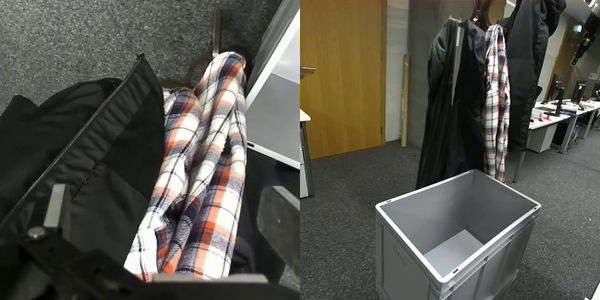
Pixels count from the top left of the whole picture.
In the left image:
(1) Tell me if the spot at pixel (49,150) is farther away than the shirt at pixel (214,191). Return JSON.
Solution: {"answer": false}
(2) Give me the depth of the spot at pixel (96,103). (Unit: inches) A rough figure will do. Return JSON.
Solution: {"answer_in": 21}
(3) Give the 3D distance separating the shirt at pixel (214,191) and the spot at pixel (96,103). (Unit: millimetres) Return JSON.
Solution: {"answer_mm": 224}
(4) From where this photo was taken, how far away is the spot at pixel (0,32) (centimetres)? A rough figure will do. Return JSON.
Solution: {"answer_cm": 177}
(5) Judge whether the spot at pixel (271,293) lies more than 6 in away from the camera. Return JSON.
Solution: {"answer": false}
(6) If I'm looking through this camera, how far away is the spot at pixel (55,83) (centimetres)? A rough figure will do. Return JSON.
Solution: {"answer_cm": 183}
